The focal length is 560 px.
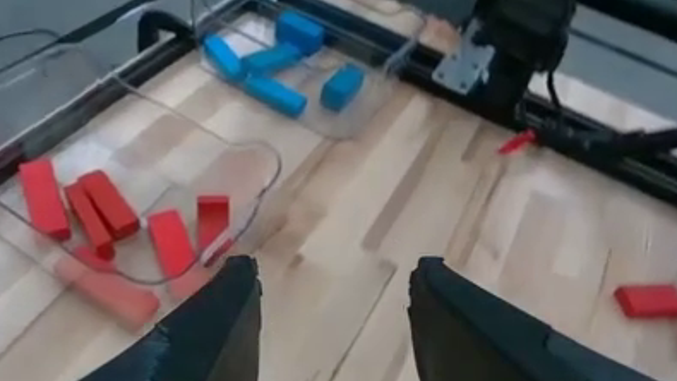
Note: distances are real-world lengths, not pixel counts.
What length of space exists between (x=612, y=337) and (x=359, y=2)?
563mm

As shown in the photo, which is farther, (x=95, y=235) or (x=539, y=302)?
(x=539, y=302)

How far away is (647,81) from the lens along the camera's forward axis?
252.1 cm

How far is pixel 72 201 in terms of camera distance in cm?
48.8

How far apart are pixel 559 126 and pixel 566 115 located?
0.034 metres

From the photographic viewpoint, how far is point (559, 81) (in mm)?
819

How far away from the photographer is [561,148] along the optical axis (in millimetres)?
709

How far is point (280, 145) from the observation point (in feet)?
2.032

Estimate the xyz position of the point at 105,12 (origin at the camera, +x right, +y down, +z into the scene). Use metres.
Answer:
(-0.945, -0.719, 2.152)

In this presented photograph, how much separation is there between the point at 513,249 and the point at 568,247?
0.212 ft

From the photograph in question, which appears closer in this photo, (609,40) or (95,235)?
(95,235)

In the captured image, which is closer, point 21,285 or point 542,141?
point 21,285

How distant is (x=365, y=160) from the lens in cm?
63.1

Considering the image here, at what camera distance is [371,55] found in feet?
2.487

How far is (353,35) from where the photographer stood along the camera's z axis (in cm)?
77.6

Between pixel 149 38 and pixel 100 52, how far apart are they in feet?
4.845

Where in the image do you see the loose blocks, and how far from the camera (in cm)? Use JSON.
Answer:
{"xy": [653, 301], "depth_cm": 56.4}

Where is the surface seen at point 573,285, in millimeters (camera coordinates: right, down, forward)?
(230, 94, 573)
